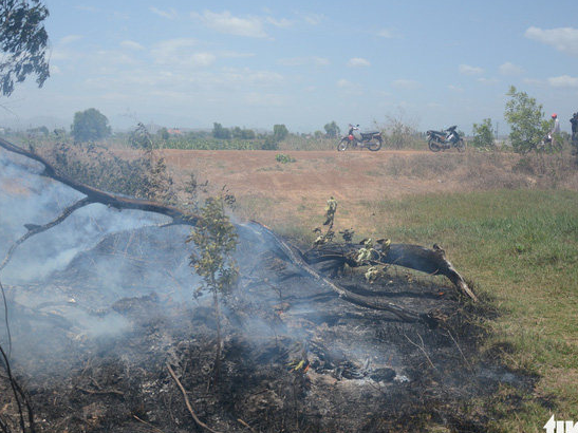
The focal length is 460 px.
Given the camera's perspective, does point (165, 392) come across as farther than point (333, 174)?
No

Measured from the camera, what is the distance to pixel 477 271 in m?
7.37

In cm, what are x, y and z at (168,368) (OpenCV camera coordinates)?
(-106, 133, 405)

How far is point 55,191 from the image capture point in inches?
276

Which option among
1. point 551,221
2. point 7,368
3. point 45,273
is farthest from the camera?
point 551,221

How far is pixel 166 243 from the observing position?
6.84 meters

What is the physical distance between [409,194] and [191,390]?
1205 centimetres

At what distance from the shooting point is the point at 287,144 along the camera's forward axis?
84.2 feet

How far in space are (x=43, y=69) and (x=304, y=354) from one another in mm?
6678

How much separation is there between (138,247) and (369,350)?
3.67 m

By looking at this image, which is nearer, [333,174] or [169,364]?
[169,364]

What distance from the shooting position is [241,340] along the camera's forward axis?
466cm

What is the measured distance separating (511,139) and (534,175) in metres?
2.36

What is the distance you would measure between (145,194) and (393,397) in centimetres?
536

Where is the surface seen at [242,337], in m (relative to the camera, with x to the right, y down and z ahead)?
(-0.48, 1.23, 4.71)

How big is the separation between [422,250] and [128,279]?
3.93 m

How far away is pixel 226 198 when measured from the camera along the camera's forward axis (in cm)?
563

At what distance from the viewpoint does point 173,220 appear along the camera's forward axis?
5.78 metres

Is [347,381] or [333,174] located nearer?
[347,381]

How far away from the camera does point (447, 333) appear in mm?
5097

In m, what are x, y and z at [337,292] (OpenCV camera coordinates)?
(0.57, 0.88, 5.47)

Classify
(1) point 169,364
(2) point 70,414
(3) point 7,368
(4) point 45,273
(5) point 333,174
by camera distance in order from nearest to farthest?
(3) point 7,368, (2) point 70,414, (1) point 169,364, (4) point 45,273, (5) point 333,174

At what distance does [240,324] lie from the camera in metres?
4.93
